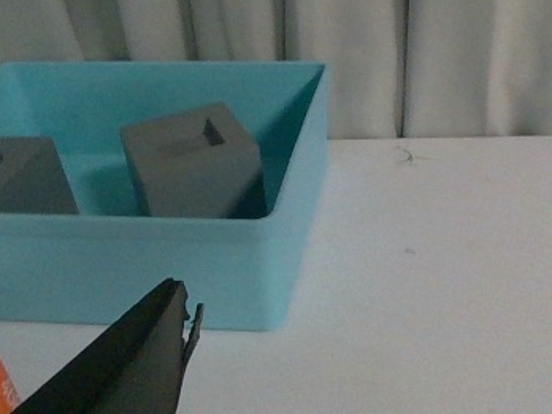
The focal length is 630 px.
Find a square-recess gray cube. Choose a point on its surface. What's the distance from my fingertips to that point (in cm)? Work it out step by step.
Where the fingertips would meet: at (414, 284), depth ≈ 10.0 cm
Square-recess gray cube: at (194, 159), depth ≈ 47.8 cm
Ahead = object depth − fingertip depth = 47.8 − 10.0 = 37.8 cm
Right of the fingertips ≈ -13.7 cm
Down from the fingertips ≈ -1.0 cm
Straight-line distance = √(ahead² + right² + down²) = √(37.8² + (-13.7)² + (-1.0)²) = 40.2 cm
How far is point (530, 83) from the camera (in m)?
0.638
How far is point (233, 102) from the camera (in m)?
0.598
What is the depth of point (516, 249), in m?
0.513
